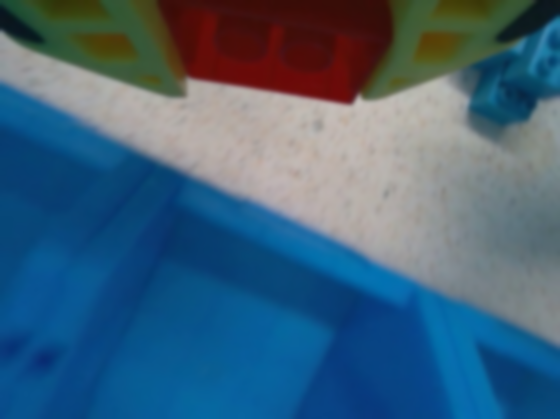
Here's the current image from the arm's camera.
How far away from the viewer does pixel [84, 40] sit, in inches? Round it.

3 in

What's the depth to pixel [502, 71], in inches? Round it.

8 in

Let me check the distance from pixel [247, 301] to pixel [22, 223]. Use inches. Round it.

6 in

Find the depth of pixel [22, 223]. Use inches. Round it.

8 in

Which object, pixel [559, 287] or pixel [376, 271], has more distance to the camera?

Pixel [559, 287]

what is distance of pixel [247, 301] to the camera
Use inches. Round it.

9 in

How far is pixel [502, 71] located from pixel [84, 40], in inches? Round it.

9 in

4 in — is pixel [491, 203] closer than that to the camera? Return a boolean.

False

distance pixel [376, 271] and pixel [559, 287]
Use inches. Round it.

7 in

